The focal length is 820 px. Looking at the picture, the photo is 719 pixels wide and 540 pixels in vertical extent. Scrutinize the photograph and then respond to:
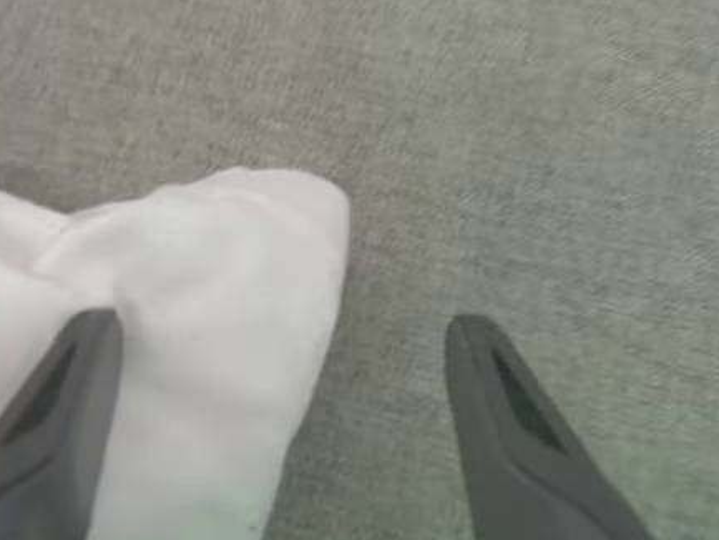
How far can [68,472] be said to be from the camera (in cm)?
8.2

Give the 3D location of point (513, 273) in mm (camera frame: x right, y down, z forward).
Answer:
(23, 0, 131)

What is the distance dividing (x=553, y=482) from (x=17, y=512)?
2.00 inches

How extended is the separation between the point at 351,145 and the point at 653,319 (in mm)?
53

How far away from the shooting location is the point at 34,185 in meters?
0.130

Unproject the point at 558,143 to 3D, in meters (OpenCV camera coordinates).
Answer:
(0.032, -0.021, 0.138)

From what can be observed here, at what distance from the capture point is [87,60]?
0.138 metres

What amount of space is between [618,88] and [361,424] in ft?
0.233

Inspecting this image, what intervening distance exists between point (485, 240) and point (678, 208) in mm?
31

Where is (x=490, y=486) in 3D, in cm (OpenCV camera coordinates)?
(1.3, 2.2, 9.0)

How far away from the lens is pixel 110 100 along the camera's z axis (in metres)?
0.135

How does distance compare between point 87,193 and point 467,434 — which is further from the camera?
point 87,193

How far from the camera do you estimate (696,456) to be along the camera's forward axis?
0.124 meters

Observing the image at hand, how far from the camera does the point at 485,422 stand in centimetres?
9.2

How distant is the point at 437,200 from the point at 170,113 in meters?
0.047

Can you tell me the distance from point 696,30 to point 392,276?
2.77 inches

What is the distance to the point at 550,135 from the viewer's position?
13.8cm

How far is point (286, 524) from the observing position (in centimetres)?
11.9

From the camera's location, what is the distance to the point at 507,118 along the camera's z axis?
13.8 cm
